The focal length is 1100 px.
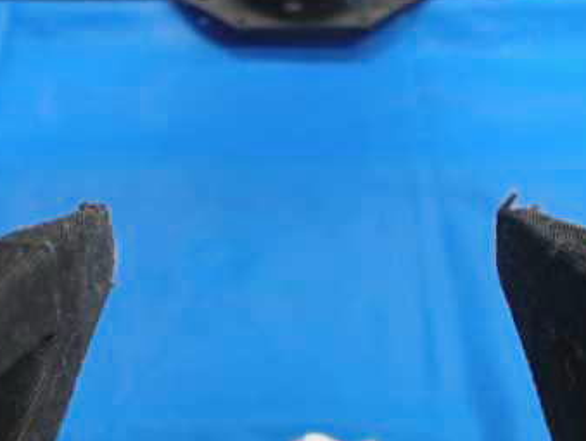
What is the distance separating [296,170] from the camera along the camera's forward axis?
0.641m

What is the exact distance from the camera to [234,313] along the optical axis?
0.555 metres

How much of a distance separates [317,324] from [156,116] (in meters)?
0.201

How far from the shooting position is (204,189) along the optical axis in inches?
24.76

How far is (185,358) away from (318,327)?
0.221ft

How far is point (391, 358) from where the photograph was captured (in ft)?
1.744

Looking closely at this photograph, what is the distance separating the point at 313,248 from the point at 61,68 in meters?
0.241

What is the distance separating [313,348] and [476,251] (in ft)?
0.363

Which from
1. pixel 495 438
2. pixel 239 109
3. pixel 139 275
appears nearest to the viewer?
pixel 495 438

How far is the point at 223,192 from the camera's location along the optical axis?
626 millimetres

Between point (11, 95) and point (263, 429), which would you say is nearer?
point (263, 429)

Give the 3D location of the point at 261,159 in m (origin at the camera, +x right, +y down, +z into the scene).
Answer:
(-0.018, -0.036, 0.648)

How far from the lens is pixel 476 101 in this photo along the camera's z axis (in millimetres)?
692

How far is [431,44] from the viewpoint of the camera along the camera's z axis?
0.738 metres

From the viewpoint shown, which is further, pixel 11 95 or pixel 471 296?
pixel 11 95

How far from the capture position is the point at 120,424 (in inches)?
19.81

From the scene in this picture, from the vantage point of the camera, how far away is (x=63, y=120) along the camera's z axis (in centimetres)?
68.0

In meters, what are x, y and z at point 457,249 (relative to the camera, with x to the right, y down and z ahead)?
(0.088, 0.016, 0.588)

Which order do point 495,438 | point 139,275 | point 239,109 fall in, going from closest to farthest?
point 495,438
point 139,275
point 239,109

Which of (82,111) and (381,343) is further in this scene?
(82,111)

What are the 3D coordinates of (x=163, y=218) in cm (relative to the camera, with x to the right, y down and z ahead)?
(-7.2, -0.1, 60.9)

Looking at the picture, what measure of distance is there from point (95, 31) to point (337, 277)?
289 mm

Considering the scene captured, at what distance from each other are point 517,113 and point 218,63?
197mm
